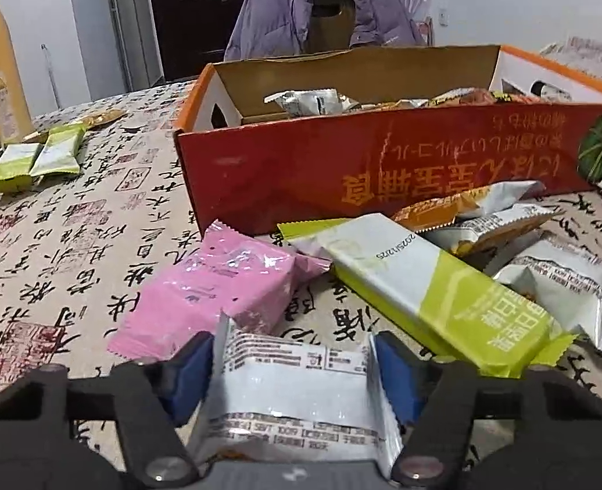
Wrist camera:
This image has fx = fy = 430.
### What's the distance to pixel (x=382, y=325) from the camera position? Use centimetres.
18.7

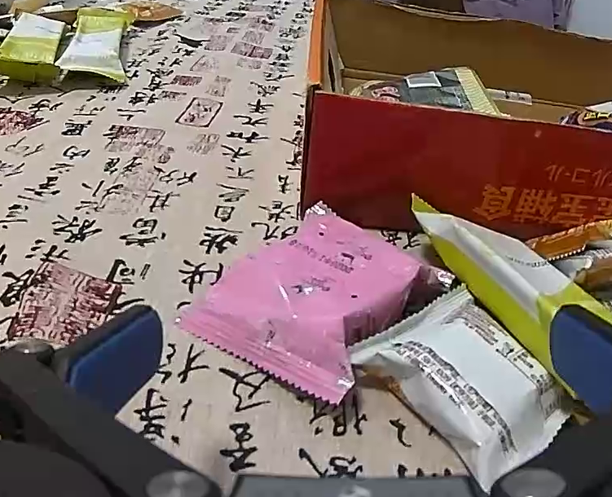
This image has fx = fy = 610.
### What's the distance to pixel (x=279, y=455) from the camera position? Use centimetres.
18.8

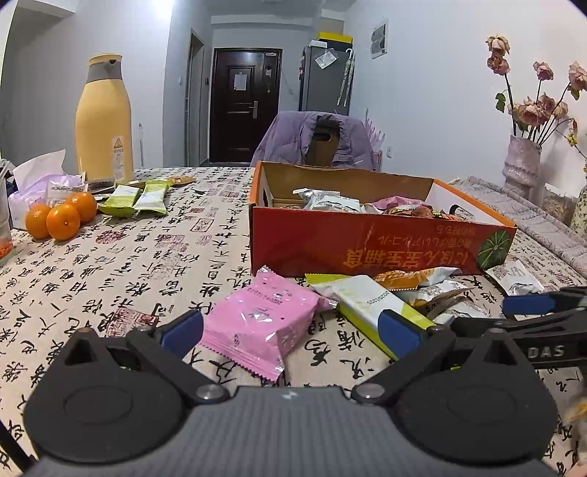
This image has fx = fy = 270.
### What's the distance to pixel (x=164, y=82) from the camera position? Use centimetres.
209.4

